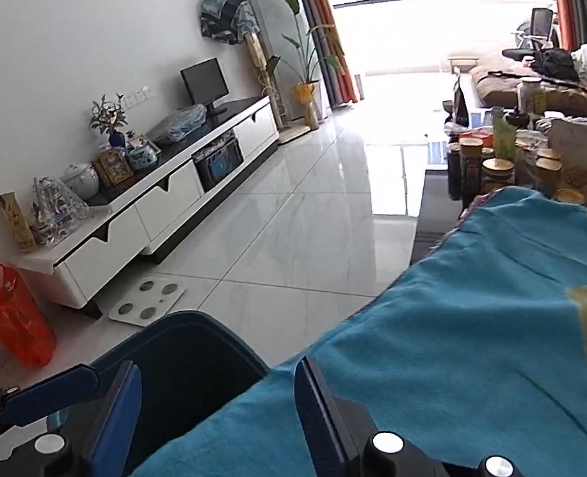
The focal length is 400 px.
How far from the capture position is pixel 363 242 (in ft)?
5.42

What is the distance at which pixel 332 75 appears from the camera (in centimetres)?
332.7

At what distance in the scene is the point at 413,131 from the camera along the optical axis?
268.8 cm

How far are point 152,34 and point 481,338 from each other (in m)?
2.56

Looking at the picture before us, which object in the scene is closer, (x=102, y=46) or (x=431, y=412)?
(x=431, y=412)

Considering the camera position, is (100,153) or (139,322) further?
(100,153)

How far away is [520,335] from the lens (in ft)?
0.69

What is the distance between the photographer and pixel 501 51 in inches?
127.89

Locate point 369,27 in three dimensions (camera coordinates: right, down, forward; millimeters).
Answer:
(980, -2451, 4099)

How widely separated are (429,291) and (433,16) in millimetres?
4650

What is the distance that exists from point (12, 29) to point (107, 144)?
83.3 cm

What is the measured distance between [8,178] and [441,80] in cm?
408.1

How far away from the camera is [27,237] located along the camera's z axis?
1.41 metres

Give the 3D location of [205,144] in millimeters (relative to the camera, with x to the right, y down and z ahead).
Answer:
(-478, -535, 2137)

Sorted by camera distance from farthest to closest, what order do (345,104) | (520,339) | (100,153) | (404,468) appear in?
(345,104)
(100,153)
(520,339)
(404,468)

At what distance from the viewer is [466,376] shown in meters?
0.20

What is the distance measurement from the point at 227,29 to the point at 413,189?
6.054ft

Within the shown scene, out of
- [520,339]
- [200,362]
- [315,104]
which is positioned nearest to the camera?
[520,339]

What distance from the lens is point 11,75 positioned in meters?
1.37

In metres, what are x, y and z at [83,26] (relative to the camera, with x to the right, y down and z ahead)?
(-1.064, -1.195, 1.694)

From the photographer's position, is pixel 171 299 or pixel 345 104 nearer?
pixel 171 299

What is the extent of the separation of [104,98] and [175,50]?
2.514 ft

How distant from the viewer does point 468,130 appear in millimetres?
1249
